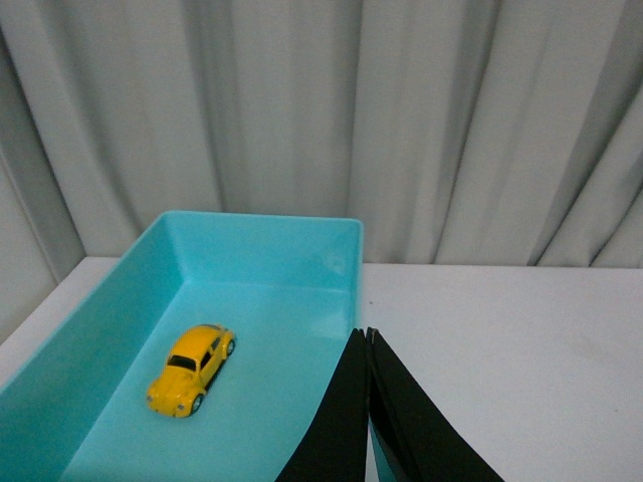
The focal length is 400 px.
How far apart are pixel <472, 177> and the yellow beetle toy at <192, 368> in real space, point to point? In cm, please. Answer in a sentence.
Answer:
In the real scene, pixel <472, 177> and the yellow beetle toy at <192, 368> are separated by 36.7 cm, point to point.
Camera-to-pixel <115, 418> range? In cm, please. Answer in a sentence.
Answer:
Pixel <115, 418> appears at a camera distance of 35.5 cm.
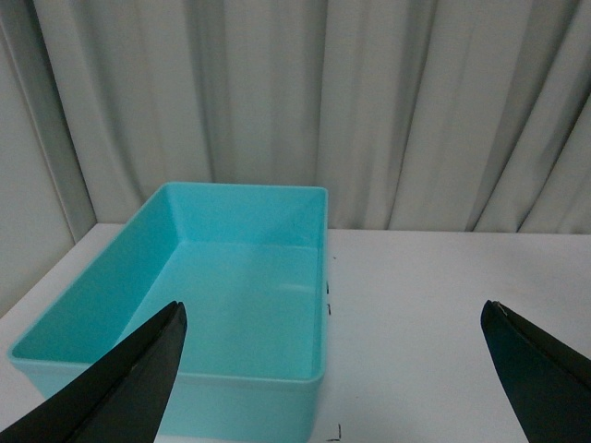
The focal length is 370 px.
How far apart are the teal bin at <235, 318> and pixel <476, 49> in real space, point to point? In cm, please. Answer in a sentence.
Answer:
In the real scene, the teal bin at <235, 318> and pixel <476, 49> are separated by 43.9 cm, point to point.
Camera-to-teal bin at <235, 318> range? In cm, please. Answer in a sentence.
Answer:
The teal bin at <235, 318> appears at a camera distance of 44.1 cm.
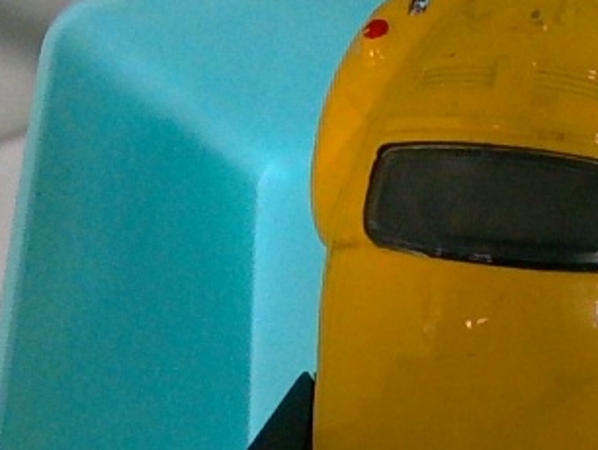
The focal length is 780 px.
How far apart are pixel <403, 132> and pixel <6, 317> in real space, point to point? In cm, please. Answer in a sentence.
Answer:
In the real scene, pixel <403, 132> and pixel <6, 317> are separated by 14.4 cm, point to point.
Camera-to-pixel <552, 284> range? In cm, please. Answer in a sentence.
Answer:
Pixel <552, 284> appears at a camera distance of 7.1 cm.
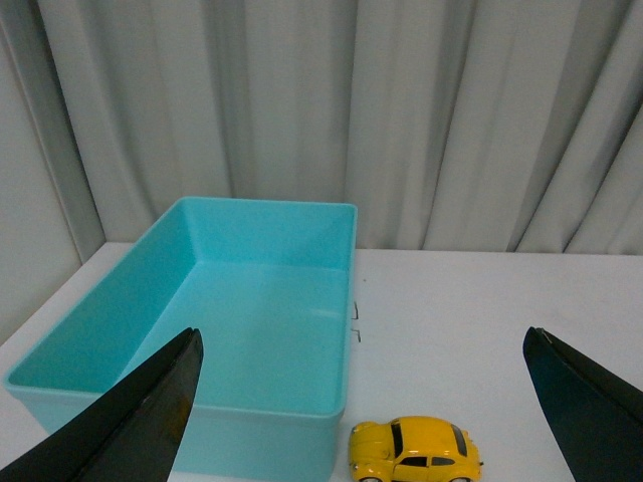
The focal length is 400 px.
How far apart are the white table at <502, 321> and the turquoise bin at <262, 205> in real space, point to point? In cm, please. Answer in a sentence.
Answer:
In the real scene, the white table at <502, 321> and the turquoise bin at <262, 205> are separated by 33.5 cm, point to point.
Camera-to-yellow beetle toy at <416, 448> range? In cm, please. Answer in a sentence.
Answer:
The yellow beetle toy at <416, 448> appears at a camera distance of 30.1 cm.
